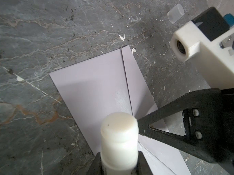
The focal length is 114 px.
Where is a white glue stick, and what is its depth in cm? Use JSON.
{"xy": [119, 139], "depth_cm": 6.0}
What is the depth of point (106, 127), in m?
0.063
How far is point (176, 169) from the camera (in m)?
0.172
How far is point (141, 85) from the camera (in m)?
0.166
